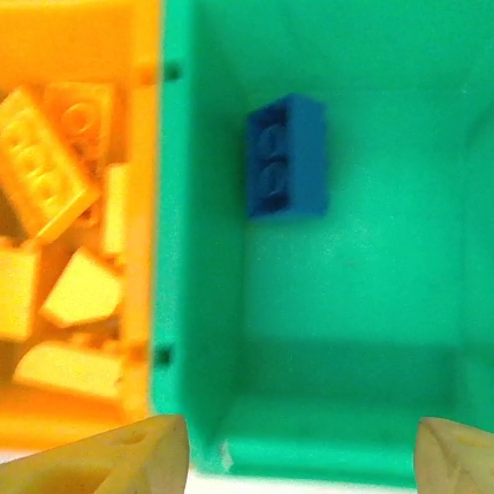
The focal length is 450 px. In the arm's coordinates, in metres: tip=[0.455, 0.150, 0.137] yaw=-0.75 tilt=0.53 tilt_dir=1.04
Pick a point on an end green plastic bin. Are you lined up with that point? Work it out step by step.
End green plastic bin: pixel (367, 380)
Spot straight below the gripper: (332, 360)
Error right in the picture ≈ 0.017 m
Error up in the picture ≈ -0.009 m
Picture right, in the arm's axes = (cos(yaw), sin(yaw)) = (cos(-0.75), sin(-0.75)) = (0.732, -0.682)
Picture up, in the arm's axes = (-sin(yaw), cos(yaw)) = (0.682, 0.732)
Move = error right · picture right + error up · picture up = 0.017 · (0.732, -0.682) + (-0.009) · (0.682, 0.732) = (0.006, -0.018) m
New position = tip + move = (0.455, 0.150) + (0.006, -0.018) = (0.461, 0.132) m
Length of the move = √(0.006² + (-0.018)²) = 0.019 m
Lined up (within 0.02 m)? 0.019 < 0.02, so yes
